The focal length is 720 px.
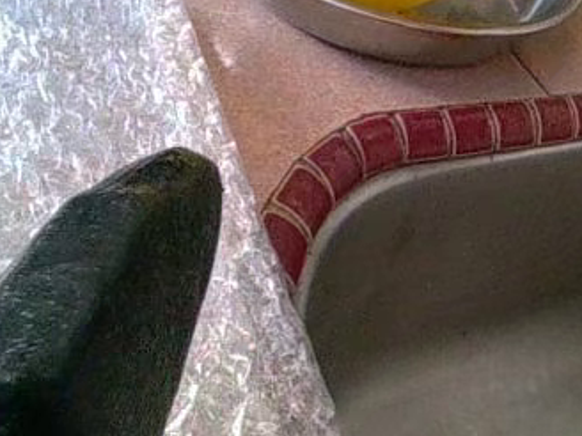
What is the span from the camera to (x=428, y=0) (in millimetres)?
269

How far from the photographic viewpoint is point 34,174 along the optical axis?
0.582 ft

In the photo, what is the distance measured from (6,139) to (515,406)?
0.257m

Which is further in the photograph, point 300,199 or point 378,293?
point 378,293

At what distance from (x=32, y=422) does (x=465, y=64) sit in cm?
23.4

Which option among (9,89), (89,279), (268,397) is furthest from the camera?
(9,89)

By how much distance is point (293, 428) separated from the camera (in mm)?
141

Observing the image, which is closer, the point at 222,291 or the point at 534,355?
the point at 222,291

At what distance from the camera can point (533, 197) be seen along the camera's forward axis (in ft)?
0.912

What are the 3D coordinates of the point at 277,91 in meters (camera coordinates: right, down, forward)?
(-0.004, -0.043, 0.240)

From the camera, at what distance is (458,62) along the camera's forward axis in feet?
0.855

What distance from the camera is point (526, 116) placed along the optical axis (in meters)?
0.259

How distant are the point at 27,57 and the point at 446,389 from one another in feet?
0.743

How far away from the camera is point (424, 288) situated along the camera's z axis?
29.2 centimetres

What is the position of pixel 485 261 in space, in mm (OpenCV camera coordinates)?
(81, 18, 295)

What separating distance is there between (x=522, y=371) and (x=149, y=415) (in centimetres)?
29.8

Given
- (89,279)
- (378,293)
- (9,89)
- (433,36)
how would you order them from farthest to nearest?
(378,293)
(433,36)
(9,89)
(89,279)

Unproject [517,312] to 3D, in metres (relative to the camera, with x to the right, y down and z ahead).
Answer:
(0.107, 0.045, 0.335)

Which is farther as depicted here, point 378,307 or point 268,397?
point 378,307

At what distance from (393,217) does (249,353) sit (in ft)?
0.365

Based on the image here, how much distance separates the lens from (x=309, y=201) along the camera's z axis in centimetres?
21.4

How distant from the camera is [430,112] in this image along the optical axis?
24.8cm

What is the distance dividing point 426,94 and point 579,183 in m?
0.081
